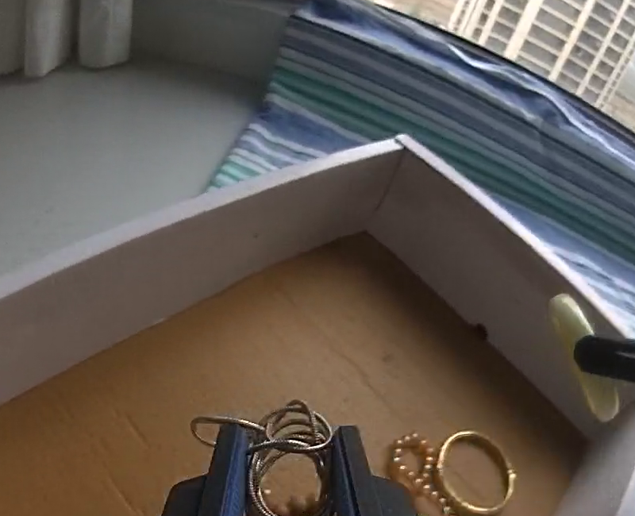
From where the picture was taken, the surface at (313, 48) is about 23 inches away.
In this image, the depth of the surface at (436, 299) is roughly 17 inches.
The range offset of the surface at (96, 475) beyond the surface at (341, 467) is 5 inches.
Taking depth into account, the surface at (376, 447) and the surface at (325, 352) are 3 inches apart.
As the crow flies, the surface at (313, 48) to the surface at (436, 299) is 14 inches.
